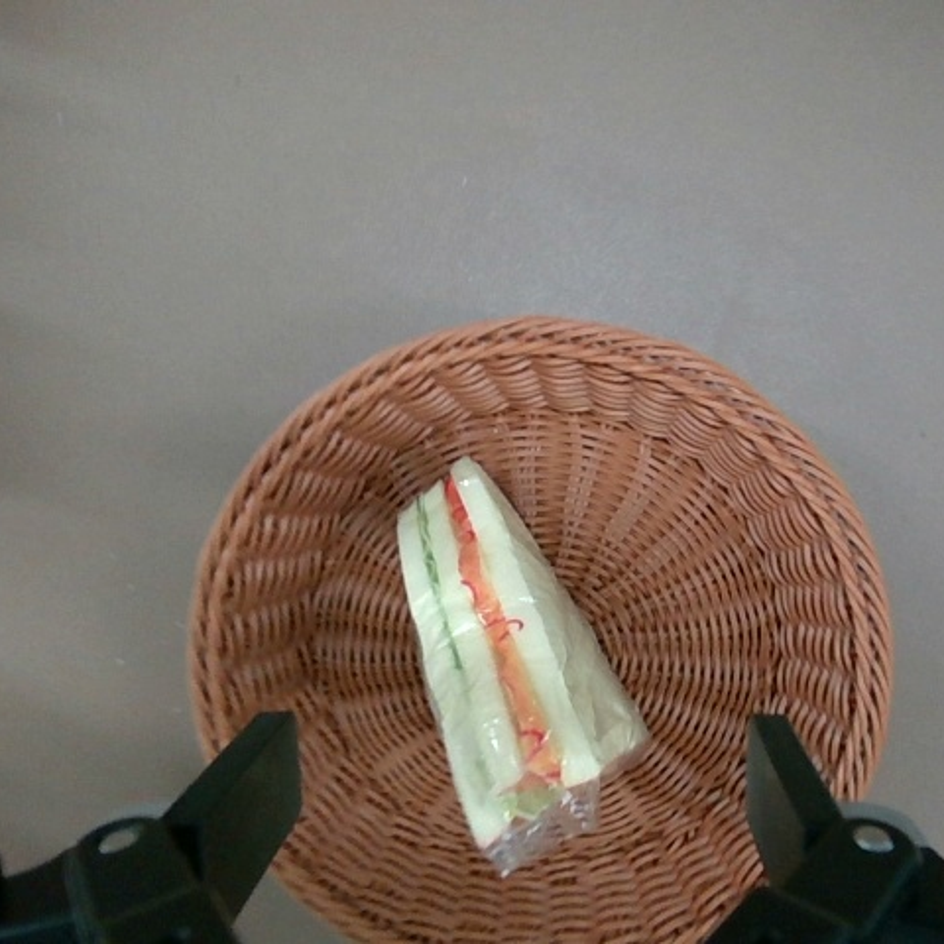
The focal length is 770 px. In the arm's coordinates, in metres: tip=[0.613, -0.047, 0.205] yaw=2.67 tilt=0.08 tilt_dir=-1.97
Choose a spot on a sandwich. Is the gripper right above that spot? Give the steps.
Sandwich: at (504, 679)
Where the gripper would land: (553, 594)
Error right in the picture ≈ -0.016 m
Error up in the picture ≈ -0.024 m
Picture right, in the arm's axes = (cos(yaw), sin(yaw)) = (cos(2.67), sin(2.67)) = (-0.891, 0.454)
Picture up, in the arm's axes = (-sin(yaw), cos(yaw)) = (-0.454, -0.891)
Move = error right · picture right + error up · picture up = -0.016 · (-0.891, 0.454) + (-0.024) · (-0.454, -0.891) = (0.025, 0.014) m
Goal = tip + move = (0.613, -0.047) + (0.025, 0.014) = (0.638, -0.033) m
Distance to move = √(0.025² + 0.014²) = 0.029 m
Lined up (within 0.02 m)? 0.029 ≥ 0.02, so no
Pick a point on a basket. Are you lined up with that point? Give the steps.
Basket: at (738, 512)
Where the gripper would land: (553, 594)
Error right in the picture ≈ 0.081 m
Error up in the picture ≈ 0.022 m
Picture right, in the arm's axes = (cos(yaw), sin(yaw)) = (cos(2.67), sin(2.67)) = (-0.891, 0.454)
Picture up, in the arm's axes = (-sin(yaw), cos(yaw)) = (-0.454, -0.891)
Move = error right · picture right + error up · picture up = 0.081 · (-0.891, 0.454) + 0.022 · (-0.454, -0.891) = (-0.082, 0.017) m
Goal = tip + move = (0.613, -0.047) + (-0.082, 0.017) = (0.531, -0.030) m
Distance to move = √((-0.082)² + 0.017²) = 0.084 m
Lined up (within 0.02 m)? 0.084 ≥ 0.02, so no
